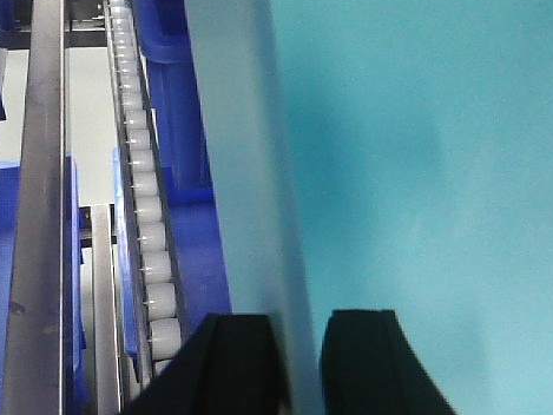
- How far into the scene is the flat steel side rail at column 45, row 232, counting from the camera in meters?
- approximately 0.463 m
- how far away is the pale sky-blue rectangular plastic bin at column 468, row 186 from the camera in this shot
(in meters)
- approximately 0.211 m
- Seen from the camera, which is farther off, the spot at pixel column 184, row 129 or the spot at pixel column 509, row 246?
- the spot at pixel column 184, row 129
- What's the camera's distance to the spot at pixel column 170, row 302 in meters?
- approximately 0.462 m
